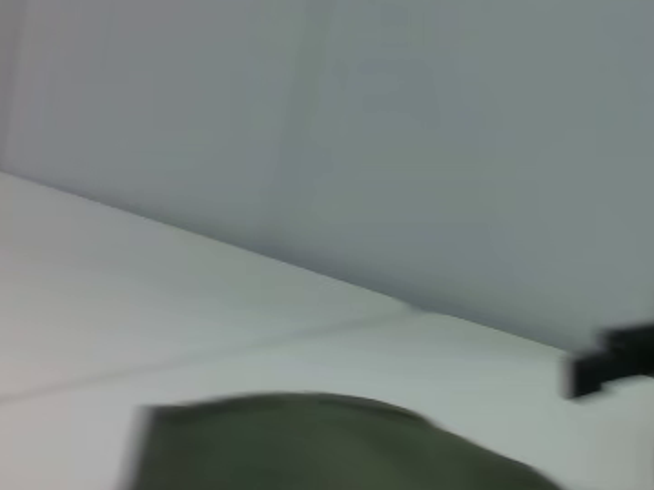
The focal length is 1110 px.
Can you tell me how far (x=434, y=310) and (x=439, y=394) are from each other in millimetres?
286

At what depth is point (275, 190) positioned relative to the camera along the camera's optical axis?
1.10 m

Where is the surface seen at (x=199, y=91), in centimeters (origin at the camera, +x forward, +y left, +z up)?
(113.9, 13.1, 15.7)

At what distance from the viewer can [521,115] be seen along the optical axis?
3.145 ft

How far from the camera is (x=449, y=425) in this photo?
2.204 ft

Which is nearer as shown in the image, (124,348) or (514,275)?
(124,348)

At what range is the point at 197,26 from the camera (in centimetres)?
113.4

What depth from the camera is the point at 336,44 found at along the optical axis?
1052 mm

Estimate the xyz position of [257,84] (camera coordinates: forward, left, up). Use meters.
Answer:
(1.101, 0.069, 0.160)

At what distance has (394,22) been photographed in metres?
1.02

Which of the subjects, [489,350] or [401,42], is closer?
[489,350]

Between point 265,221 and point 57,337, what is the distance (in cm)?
41.7

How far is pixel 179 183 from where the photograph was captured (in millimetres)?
1159

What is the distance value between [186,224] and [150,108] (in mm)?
131

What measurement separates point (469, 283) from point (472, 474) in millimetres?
565

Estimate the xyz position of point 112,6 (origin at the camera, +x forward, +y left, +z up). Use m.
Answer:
(1.190, 0.229, 0.255)

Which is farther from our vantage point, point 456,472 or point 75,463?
point 75,463

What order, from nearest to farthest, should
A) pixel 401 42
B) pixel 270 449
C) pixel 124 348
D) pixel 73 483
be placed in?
pixel 270 449, pixel 73 483, pixel 124 348, pixel 401 42

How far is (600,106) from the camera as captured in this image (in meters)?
0.92

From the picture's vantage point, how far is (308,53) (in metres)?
1.07

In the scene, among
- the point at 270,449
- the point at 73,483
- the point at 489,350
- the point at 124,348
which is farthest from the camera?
the point at 489,350

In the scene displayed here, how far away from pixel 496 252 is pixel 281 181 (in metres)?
0.24

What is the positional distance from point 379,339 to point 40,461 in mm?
368
